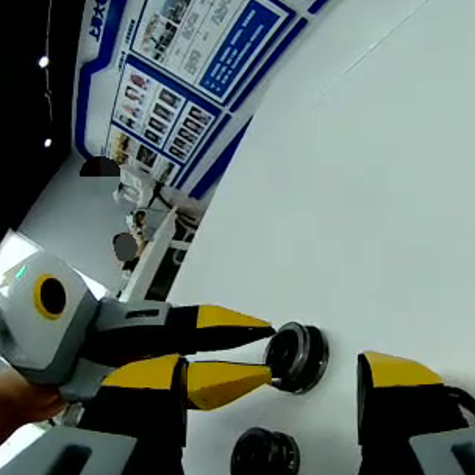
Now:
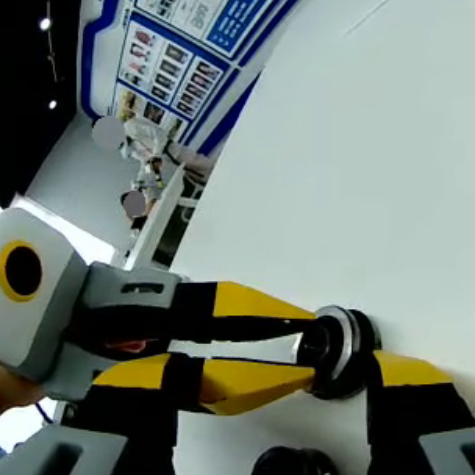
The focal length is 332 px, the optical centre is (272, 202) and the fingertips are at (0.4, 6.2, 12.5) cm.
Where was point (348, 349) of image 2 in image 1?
[300, 354]
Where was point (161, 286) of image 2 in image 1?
[157, 311]
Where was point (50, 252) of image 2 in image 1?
[72, 284]
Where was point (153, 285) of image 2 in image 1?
[151, 311]
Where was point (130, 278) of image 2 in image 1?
[131, 308]
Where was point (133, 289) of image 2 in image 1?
[135, 315]
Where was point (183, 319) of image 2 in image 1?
[173, 336]
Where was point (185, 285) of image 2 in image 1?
[175, 309]
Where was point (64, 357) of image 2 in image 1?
[79, 368]
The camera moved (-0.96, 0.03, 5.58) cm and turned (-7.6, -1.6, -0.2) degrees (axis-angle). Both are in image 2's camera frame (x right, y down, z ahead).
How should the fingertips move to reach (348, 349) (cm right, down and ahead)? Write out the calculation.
Same point in image 1: (300, 354)
Lens distortion: large, but it mostly cancels out here
Without the rotation = (300, 354) rotated by (7.6, 1.6, 0.2) degrees = (307, 304)
Disparity in y = 304 - 349 = -45 px
Pixels from centre = 304 - 202 = 102 px
Depth = (focal length × move down - pixels from centre × move ahead) / disparity = (332 × 0.03 - 102 × 5.58) / (-45) = (9.96 - 569.16) / (-45) = -559.2 / (-45) = 12.4 cm
Right of the camera ≈ 3.1 cm
Down from the camera ≈ 6.0 cm
From the fingertips = (right, down, depth) - fingertips = (3.1, 6.0, 12.4) - (0.4, 6.2, 12.5) = (2.7, -0.2, -0.1) cm
Is that point where the fingertips would close? maybe
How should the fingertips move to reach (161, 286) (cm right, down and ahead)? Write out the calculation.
Same point in image 1: (157, 311)
Lens distortion: too large to triangulate
Estimated depth ≈ 16.1 cm
Right of the camera ≈ -5.7 cm
Down from the camera ≈ 4.3 cm
From the fingertips = (right, down, depth) - fingertips = (-5.7, 4.3, 16.1) - (0.4, 6.2, 12.5) = (-6.1, -1.9, 3.6) cm
Is that point where the fingertips would close? no
